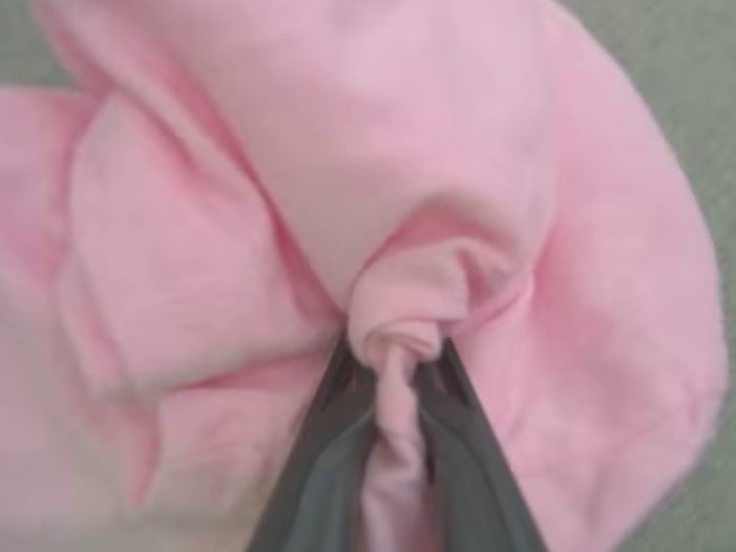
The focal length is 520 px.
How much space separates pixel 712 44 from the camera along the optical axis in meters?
0.192

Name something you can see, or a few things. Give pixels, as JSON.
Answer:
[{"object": "garment", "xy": [198, 250]}]

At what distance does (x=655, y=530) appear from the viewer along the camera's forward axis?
128 millimetres

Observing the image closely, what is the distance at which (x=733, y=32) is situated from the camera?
19.6 cm

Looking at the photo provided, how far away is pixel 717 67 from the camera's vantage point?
18.7 cm

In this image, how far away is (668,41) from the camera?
190 millimetres
